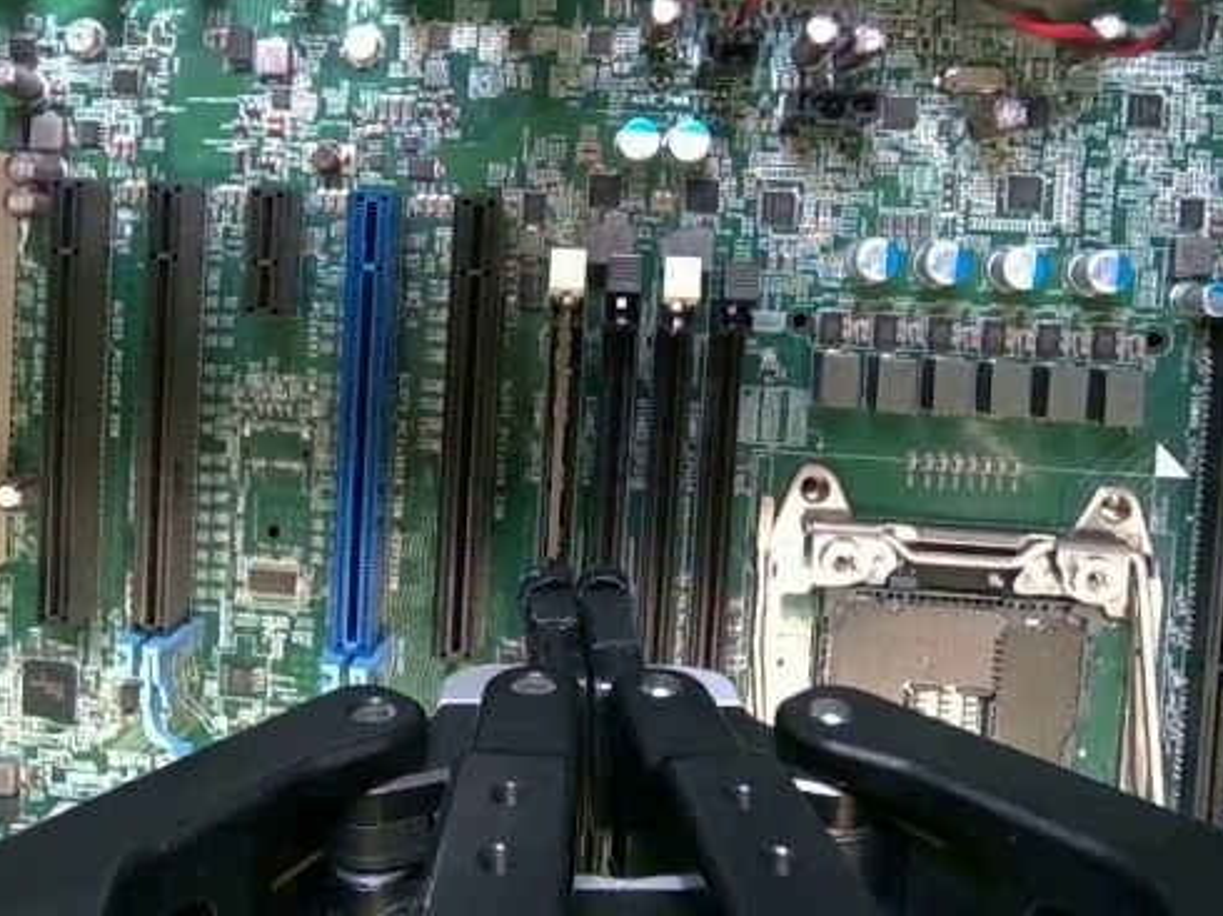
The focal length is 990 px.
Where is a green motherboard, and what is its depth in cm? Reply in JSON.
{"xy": [904, 453], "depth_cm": 18.9}
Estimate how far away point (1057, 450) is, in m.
0.186
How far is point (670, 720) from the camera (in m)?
0.105
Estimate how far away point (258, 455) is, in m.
0.202
